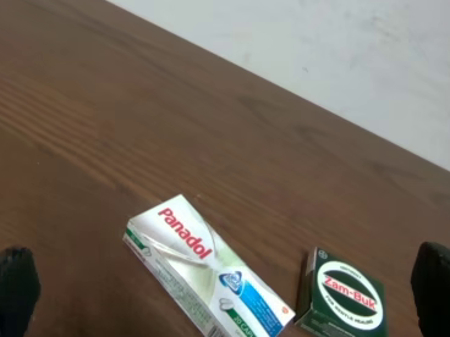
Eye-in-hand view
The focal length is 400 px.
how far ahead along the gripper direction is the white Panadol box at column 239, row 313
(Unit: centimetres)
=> 9.8 cm
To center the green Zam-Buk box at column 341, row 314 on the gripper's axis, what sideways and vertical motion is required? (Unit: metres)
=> right 0.090 m; down 0.172 m
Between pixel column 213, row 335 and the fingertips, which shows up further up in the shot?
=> the fingertips
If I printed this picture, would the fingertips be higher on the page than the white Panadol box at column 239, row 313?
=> yep
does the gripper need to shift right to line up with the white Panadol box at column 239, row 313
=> yep
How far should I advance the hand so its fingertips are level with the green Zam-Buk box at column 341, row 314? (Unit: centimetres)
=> 12.2 cm
